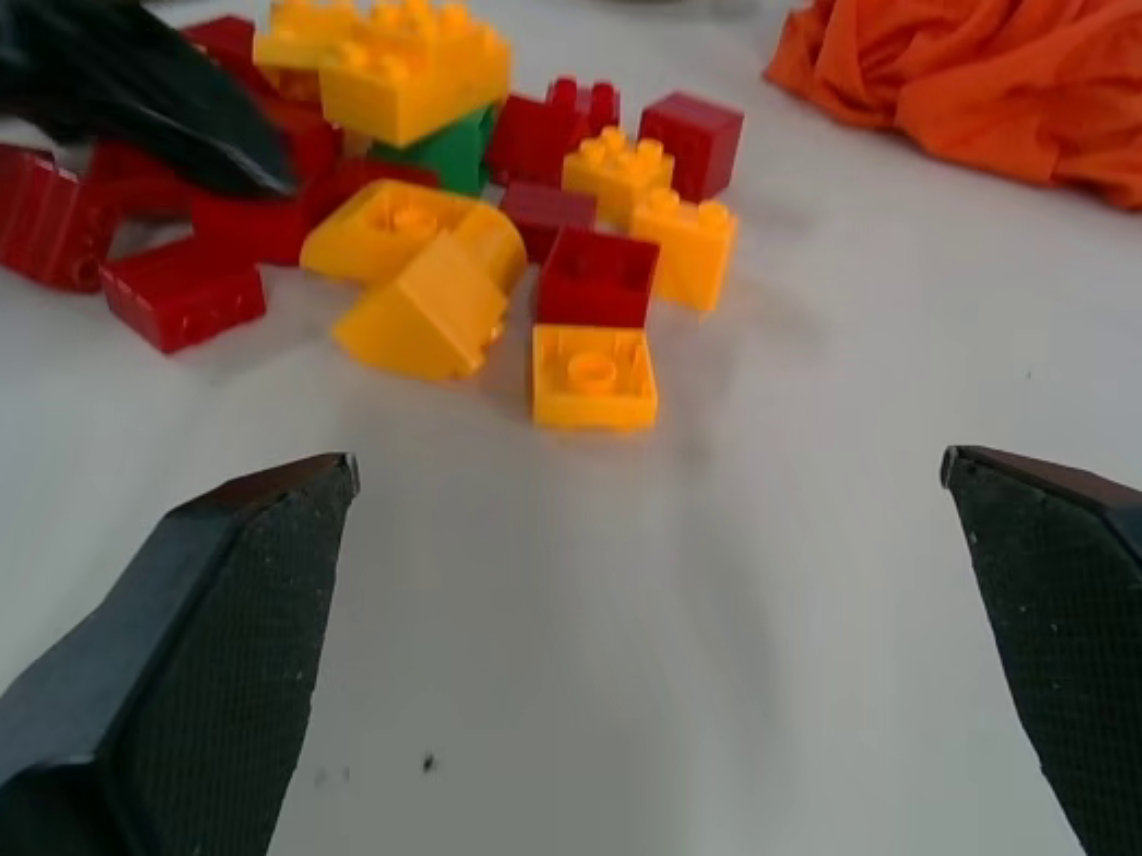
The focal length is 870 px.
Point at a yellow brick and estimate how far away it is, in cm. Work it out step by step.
Location: (695, 239)
Edge pixels: (631, 235), (728, 262)
Size in pixels = sqrt((728 - 631)^2 + (262 - 235)^2) = 101 px
True size: about 3.1 cm
Distance from the camera = focal length * true size / size in pixels = 870 * 3.1 / 101 = 26.7 cm
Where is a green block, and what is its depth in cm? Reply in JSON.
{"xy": [450, 151], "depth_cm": 29.3}
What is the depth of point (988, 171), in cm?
40.4
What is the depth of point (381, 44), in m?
0.27
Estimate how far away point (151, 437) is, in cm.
21.0
